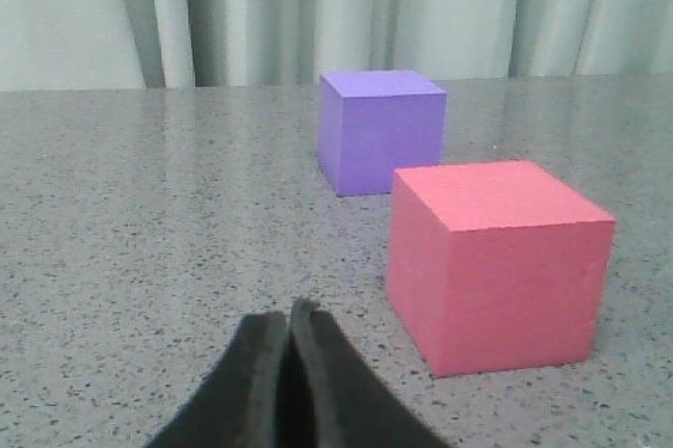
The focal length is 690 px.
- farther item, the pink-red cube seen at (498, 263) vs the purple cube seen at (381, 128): The purple cube
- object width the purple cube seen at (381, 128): 80 mm
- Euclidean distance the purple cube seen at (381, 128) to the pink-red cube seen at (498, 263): 167 mm
